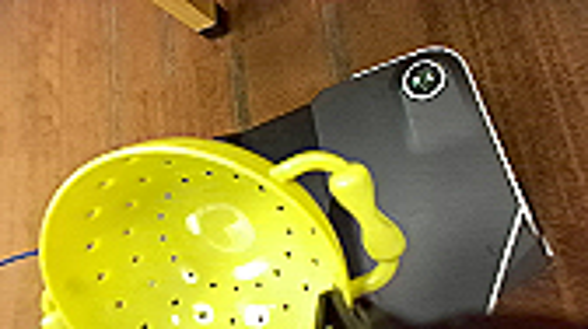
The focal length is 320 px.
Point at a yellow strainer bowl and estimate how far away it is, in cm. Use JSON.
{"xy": [190, 243], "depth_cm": 15.8}
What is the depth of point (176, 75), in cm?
106.1
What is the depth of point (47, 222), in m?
0.127
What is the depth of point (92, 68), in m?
1.304
